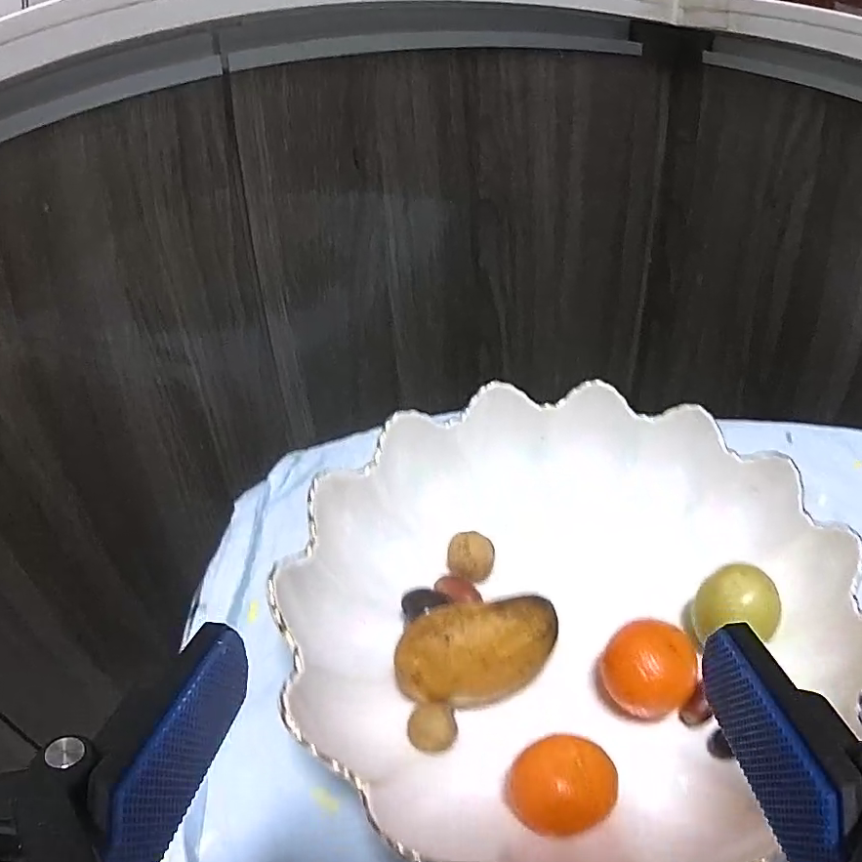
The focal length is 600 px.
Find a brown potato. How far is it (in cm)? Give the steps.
Pixel: (462, 655)
Opposite edges: (395, 663), (554, 644)
Size in pixels = √((554 − 395)² + (663 − 644)²) = 160 px
Actual size ≈ 7.1 cm
Depth = focal length × actual size / size in pixels = 600 × 7.1 / 160 = 26.6 cm
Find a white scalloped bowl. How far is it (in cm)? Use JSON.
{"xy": [608, 510], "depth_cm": 35.3}
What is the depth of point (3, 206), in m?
0.253
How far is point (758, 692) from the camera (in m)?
0.086
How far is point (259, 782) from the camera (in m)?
0.236
